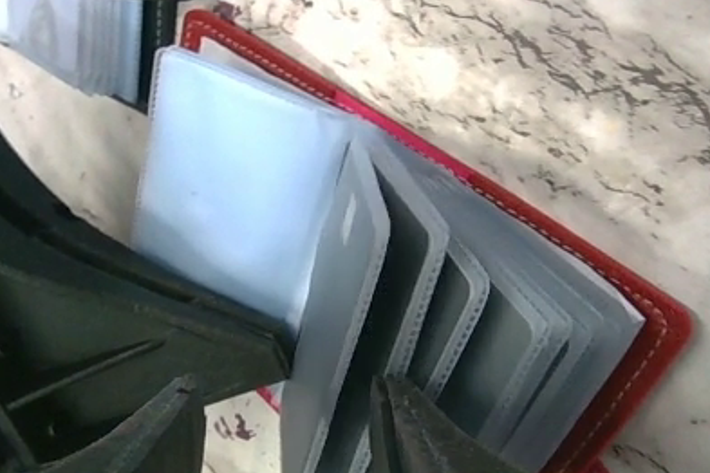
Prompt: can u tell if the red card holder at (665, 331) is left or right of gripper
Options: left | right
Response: right

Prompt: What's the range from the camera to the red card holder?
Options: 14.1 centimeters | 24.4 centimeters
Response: 14.1 centimeters

